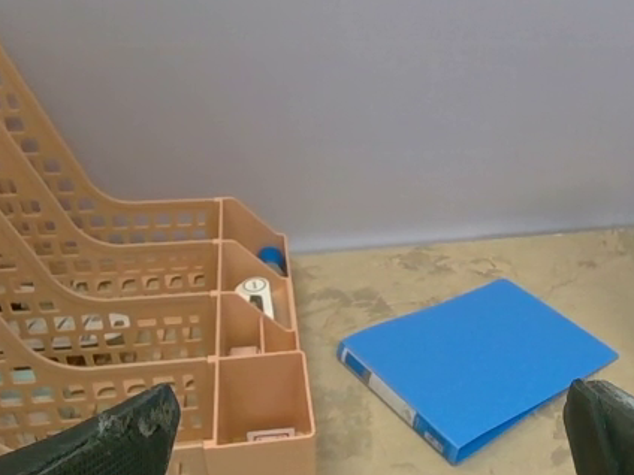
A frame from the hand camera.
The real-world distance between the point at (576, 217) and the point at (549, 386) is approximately 33.7 cm.
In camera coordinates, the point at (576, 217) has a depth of 81.1 cm.
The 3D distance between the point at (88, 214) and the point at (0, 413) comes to 23.5 cm.
